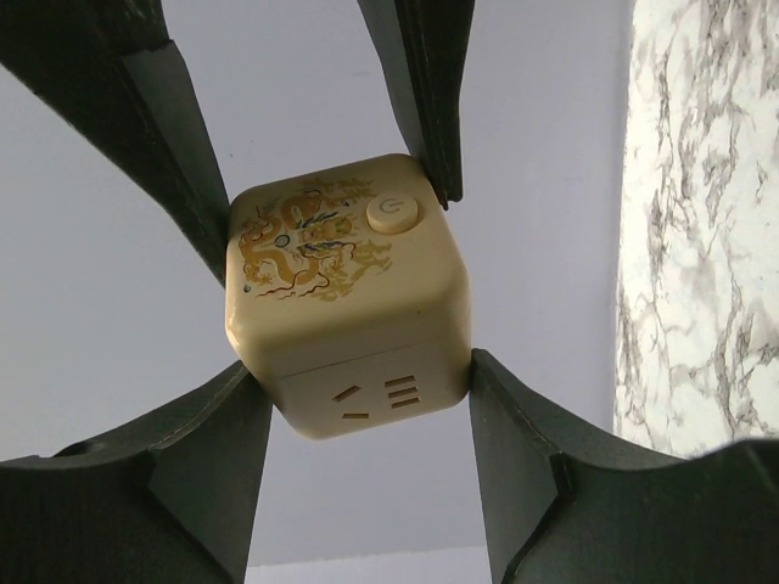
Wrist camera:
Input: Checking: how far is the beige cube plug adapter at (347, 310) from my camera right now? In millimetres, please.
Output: Approx. 103 mm
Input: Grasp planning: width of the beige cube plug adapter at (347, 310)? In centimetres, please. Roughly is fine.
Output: Approx. 5 cm
